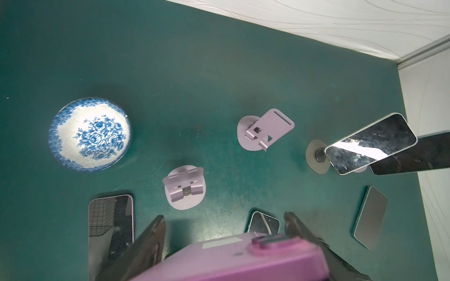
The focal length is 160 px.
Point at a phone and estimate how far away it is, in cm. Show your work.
Pixel: (374, 206)
Edges: (362, 244), (378, 190)
Size in the image = sqrt((378 - 362)^2 + (244 - 190)^2) = 56 px
Real size: about 14.8 cm
Distance = focal length * real size / size in the image = 160 * 14.8 / 56 = 42.3 cm
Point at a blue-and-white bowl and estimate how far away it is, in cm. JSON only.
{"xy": [89, 132], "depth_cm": 29.7}
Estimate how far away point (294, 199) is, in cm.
38.9
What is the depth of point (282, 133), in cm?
31.1
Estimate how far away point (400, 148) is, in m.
0.31
